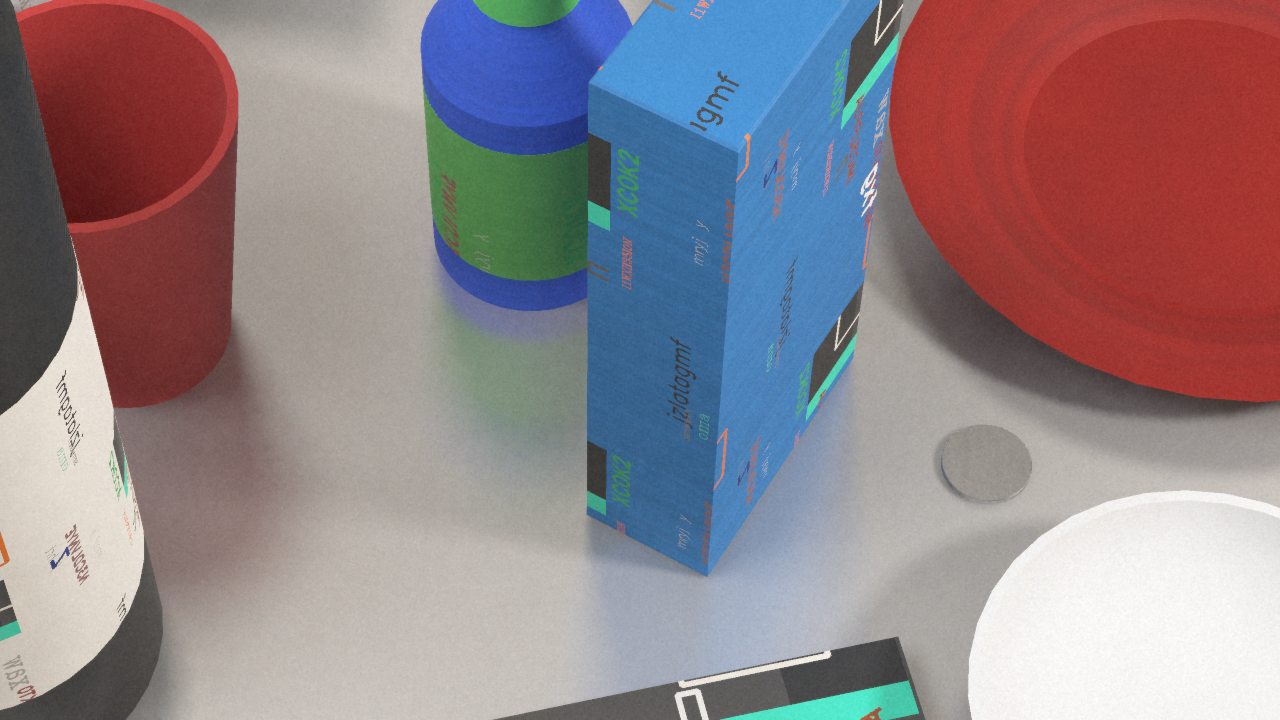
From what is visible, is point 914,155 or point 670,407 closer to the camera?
point 670,407

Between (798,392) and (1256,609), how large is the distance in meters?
0.133

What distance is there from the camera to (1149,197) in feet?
2.744

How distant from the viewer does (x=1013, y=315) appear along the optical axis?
2.603 feet

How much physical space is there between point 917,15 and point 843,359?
121 mm

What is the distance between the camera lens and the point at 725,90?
623 millimetres

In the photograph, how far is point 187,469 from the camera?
783 millimetres

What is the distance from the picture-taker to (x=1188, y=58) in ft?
2.842

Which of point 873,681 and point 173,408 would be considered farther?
point 173,408

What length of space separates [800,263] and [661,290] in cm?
4.8

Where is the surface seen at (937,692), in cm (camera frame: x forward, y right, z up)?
(74.9, 7.8, -8.7)

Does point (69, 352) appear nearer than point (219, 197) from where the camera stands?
Yes

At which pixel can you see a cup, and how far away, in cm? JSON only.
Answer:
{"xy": [127, 154], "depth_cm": 79.1}

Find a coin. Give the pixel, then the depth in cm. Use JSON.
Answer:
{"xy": [986, 464], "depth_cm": 78.6}

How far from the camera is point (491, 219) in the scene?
0.782 m

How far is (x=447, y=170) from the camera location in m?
0.777

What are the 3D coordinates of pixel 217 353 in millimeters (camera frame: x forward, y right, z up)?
(798, -118, 2)

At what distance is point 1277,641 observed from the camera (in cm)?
75.2

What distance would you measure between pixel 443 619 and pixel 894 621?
120 millimetres
